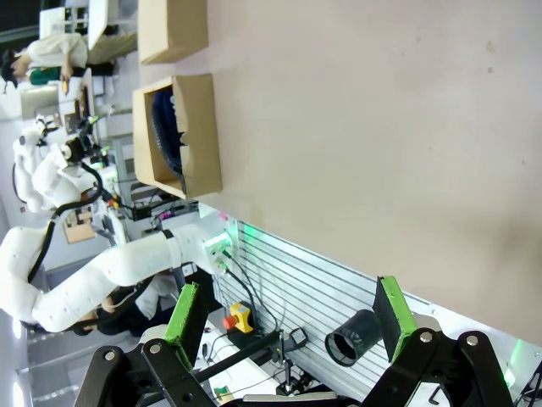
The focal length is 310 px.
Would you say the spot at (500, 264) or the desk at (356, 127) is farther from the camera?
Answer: the desk at (356, 127)
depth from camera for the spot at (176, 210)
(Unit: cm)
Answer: 283.3 cm
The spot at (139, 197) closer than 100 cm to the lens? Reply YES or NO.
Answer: NO
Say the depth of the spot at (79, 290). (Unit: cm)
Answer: 68.3 cm
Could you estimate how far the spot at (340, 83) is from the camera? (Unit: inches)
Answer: 14.0 in
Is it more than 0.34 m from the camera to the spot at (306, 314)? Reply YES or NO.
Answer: YES
